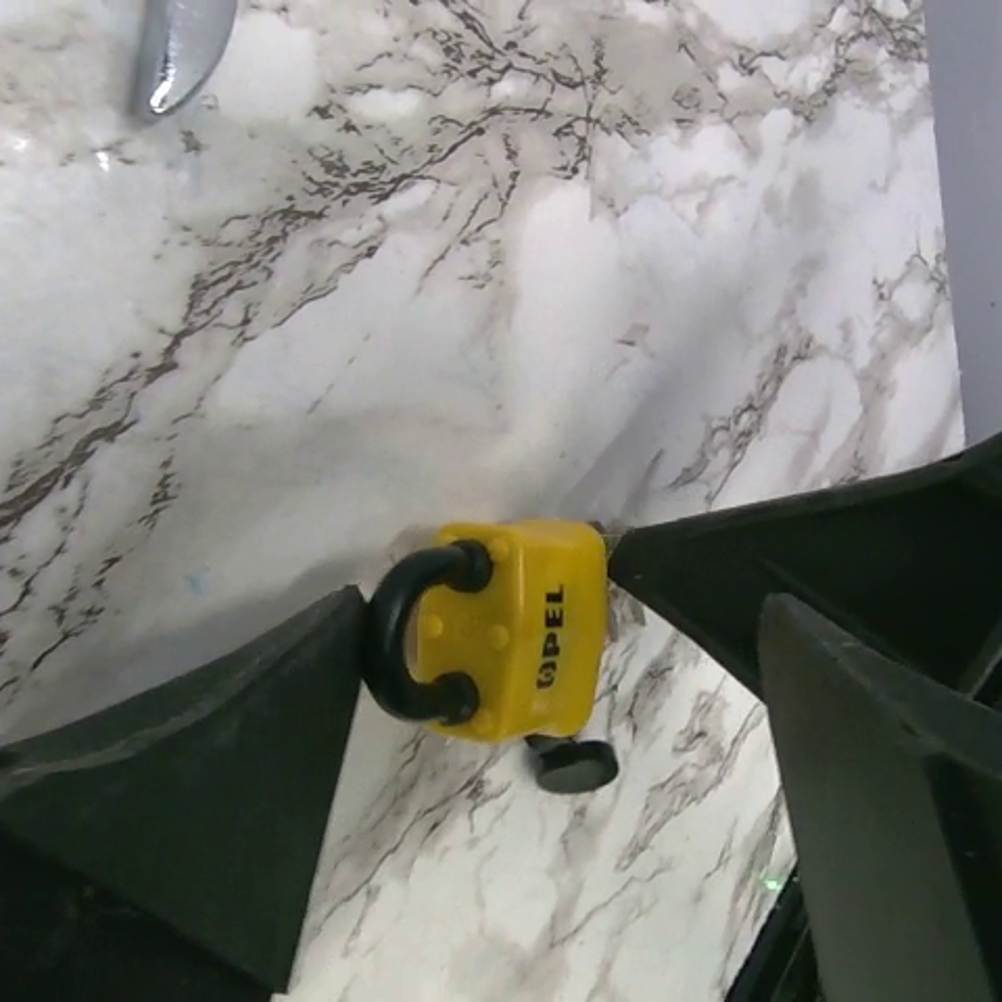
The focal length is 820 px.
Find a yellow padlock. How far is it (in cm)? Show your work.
Location: (520, 652)
Endpoints: (482, 525), (490, 742)
Apparent size = sqrt((490 - 482)**2 + (742 - 525)**2) = 217 px
Physical size ~ 4.4 cm
Distance = focal length * physical size / apparent size = 820 * 4.4 / 217 = 16.6 cm
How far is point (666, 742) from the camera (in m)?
0.272
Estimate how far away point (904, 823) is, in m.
0.083
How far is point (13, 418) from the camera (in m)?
0.122
